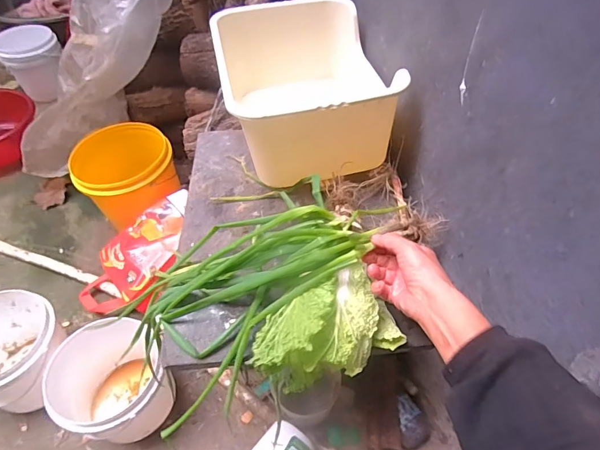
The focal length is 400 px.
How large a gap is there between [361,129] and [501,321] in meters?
0.35

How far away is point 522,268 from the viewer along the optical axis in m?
0.47

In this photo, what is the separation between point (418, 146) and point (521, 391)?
43.2cm

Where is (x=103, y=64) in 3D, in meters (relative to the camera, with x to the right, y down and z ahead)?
(-0.492, -0.403, 1.040)

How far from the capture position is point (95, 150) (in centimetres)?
105.6

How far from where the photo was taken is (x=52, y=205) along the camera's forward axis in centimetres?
125.4

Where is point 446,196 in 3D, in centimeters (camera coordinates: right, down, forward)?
(22.8, -4.5, 61.3)

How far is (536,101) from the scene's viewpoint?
39.7 cm

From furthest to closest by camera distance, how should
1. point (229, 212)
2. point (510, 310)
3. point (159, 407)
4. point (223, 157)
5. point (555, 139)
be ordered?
point (159, 407), point (223, 157), point (229, 212), point (510, 310), point (555, 139)

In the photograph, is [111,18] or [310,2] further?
[111,18]

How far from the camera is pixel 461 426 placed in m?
0.36

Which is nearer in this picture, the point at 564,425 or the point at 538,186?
the point at 564,425

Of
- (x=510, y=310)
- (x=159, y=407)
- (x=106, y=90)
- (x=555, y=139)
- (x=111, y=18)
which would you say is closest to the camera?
(x=555, y=139)

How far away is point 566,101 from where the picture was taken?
1.194 ft

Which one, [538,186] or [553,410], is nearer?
[553,410]

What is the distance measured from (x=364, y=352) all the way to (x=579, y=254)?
26.0 cm

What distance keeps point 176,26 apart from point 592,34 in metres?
1.07

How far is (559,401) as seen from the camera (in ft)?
1.04

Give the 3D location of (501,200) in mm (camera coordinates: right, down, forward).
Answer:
(251, -30, 490)

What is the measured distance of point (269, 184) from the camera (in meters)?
0.71

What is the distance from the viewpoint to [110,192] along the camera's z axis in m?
1.05

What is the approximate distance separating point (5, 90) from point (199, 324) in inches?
59.23

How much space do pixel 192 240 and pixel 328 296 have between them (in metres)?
0.28
